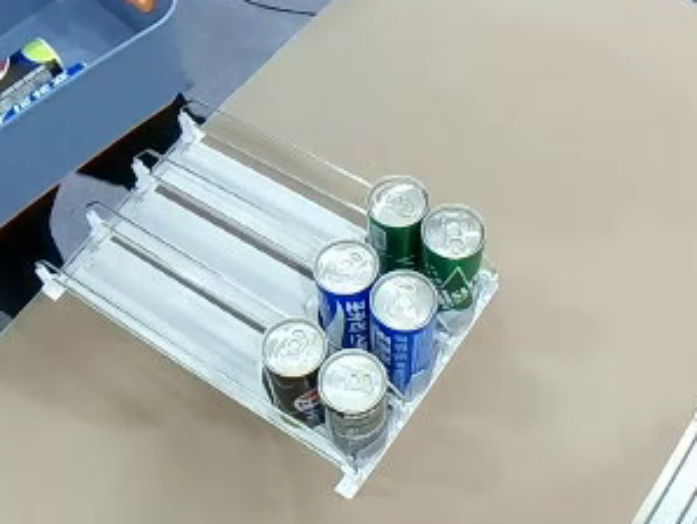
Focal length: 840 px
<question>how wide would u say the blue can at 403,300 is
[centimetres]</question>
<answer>About 4.6 cm across.</answer>
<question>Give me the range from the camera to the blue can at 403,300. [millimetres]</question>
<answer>The depth is 627 mm.</answer>
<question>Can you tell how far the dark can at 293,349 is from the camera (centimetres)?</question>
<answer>Roughly 64.1 cm.</answer>
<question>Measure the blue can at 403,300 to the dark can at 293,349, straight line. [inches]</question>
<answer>Somewhere around 3.6 in.</answer>
